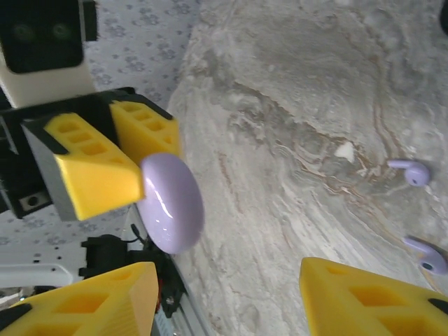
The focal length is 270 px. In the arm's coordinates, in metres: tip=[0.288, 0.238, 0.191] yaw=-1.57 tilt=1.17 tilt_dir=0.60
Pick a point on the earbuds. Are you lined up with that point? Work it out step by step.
Earbuds: at (411, 171)
Where the gripper would land, going straight down: (431, 277)
Error right in the image ≈ 0.013 m, ignoring height (the point only appears left of the landing spot because of the viewpoint)
Error up in the image ≈ 0.072 m
Image right, in the arm's axes = (cos(yaw), sin(yaw)) = (cos(-1.57), sin(-1.57)) = (0.001, -1.000)
Image up, in the arm's axes = (-sin(yaw), cos(yaw)) = (1.000, 0.001)
Move = error right × image right + error up × image up = 0.013 × (0.001, -1.000) + 0.072 × (1.000, 0.001) = (0.072, -0.013) m
Target = tip + move = (0.288, 0.238) + (0.072, -0.013) = (0.360, 0.225) m
Distance to move = √(0.072² + (-0.013)²) = 0.073 m
Lined up (within 0.02 m)? 0.073 ≥ 0.02, so no
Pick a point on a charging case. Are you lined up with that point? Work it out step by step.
Charging case: at (171, 203)
Where the gripper would land, going straight down: (431, 277)
Error right in the image ≈ -0.024 m
Error up in the image ≈ 0.028 m
Image right, in the arm's axes = (cos(yaw), sin(yaw)) = (cos(-1.57), sin(-1.57)) = (0.001, -1.000)
Image up, in the arm's axes = (-sin(yaw), cos(yaw)) = (1.000, 0.001)
Move = error right × image right + error up × image up = -0.024 × (0.001, -1.000) + 0.028 × (1.000, 0.001) = (0.028, 0.024) m
Target = tip + move = (0.288, 0.238) + (0.028, 0.024) = (0.316, 0.262) m
Distance to move = √(0.028² + 0.024²) = 0.037 m
Lined up (within 0.02 m)? 0.037 ≥ 0.02, so no
